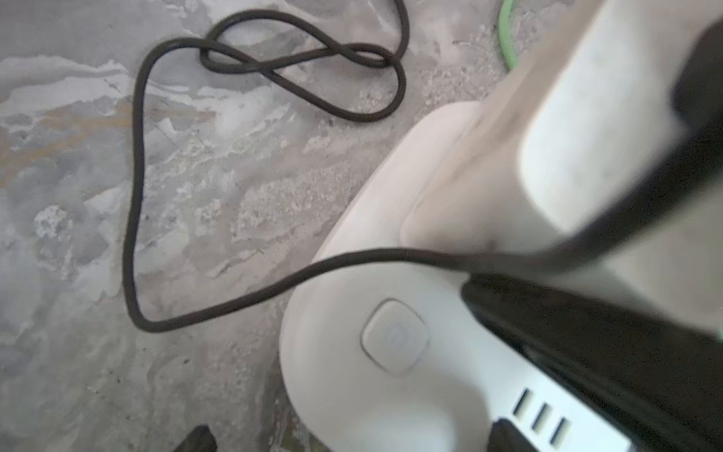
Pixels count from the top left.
Q: Find the depth of the spot at pixel (516, 20). Answer in mm.
A: 154 millimetres
Q: Between the spot at pixel (368, 62) and the spot at pixel (516, 20), what's the distance in mm?
A: 68 millimetres
Q: Tell me the distance between the spot at pixel (309, 285) and the spot at pixel (402, 76). Answer in mm.
A: 79 millimetres
